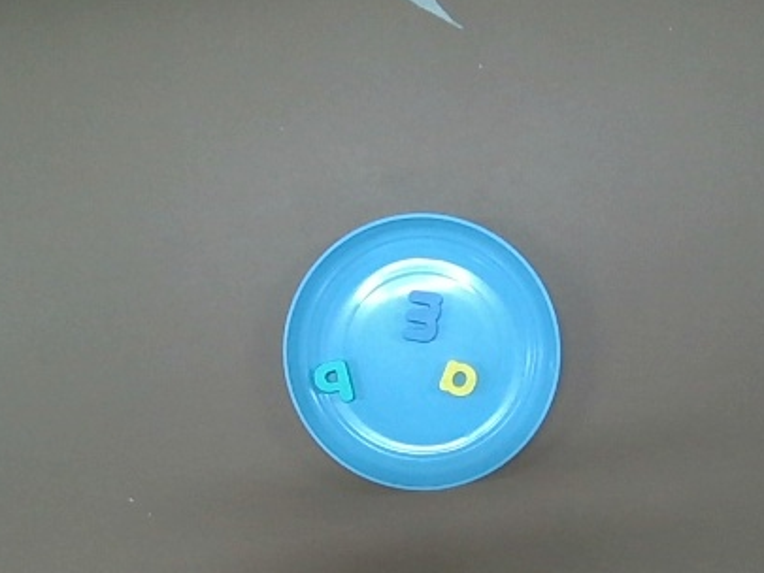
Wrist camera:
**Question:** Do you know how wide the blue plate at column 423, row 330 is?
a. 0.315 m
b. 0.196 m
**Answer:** b

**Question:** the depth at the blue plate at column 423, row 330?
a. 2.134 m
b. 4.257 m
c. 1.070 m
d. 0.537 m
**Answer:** d

